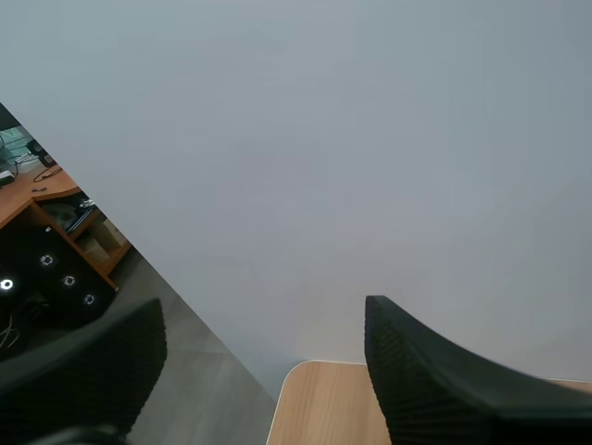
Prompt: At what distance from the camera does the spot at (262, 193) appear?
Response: 36.0 cm

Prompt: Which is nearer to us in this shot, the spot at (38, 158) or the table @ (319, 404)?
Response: The table @ (319, 404)

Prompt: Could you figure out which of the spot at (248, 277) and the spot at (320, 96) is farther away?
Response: The spot at (248, 277)

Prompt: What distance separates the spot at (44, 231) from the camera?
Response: 193.5 cm

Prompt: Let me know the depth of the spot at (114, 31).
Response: 28.1 cm

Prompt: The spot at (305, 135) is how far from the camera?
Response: 30.3 cm

